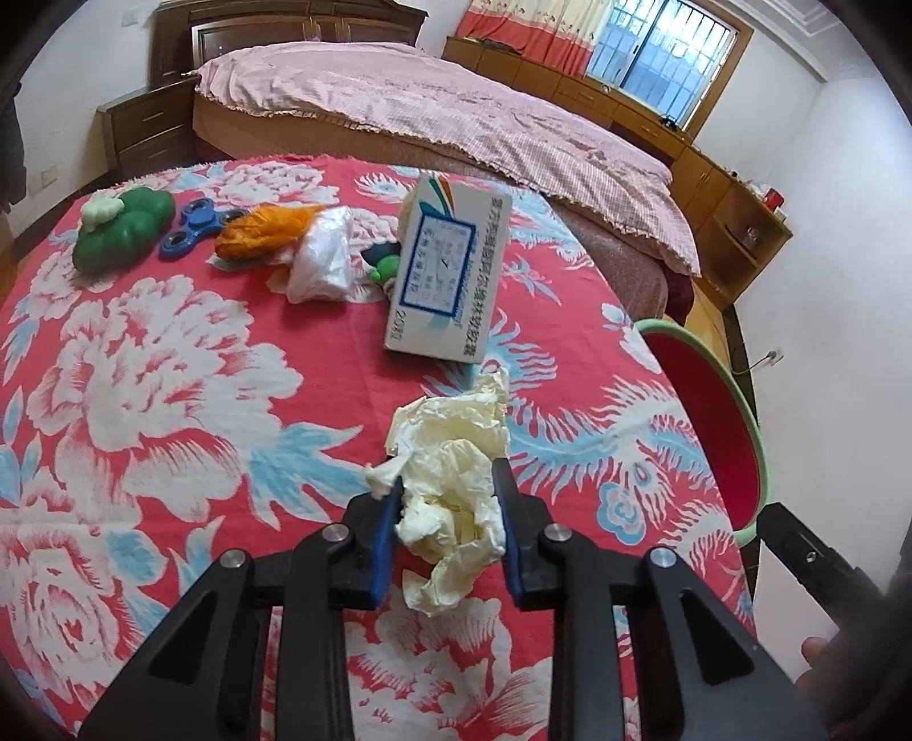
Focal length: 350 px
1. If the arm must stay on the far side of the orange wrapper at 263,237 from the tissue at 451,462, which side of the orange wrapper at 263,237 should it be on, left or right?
left
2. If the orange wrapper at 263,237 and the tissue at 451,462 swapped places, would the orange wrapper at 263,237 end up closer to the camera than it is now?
yes
